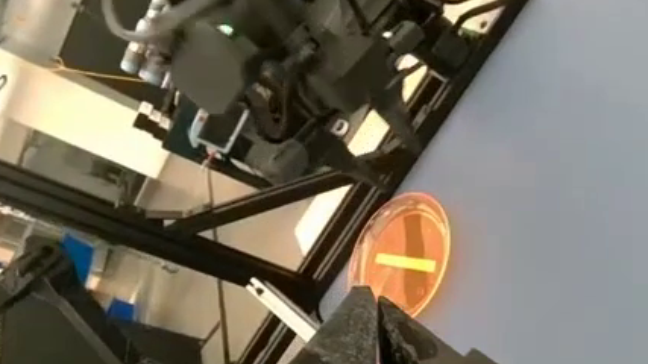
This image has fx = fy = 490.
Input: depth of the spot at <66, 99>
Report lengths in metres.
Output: 4.49 metres
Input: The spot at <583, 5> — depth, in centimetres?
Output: 48 centimetres
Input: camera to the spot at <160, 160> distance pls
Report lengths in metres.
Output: 4.85 metres
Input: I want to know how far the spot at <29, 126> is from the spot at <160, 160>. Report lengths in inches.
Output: 47 inches
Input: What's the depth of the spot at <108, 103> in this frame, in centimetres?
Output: 454 centimetres
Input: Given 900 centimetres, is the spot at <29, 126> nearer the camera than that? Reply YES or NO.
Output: YES
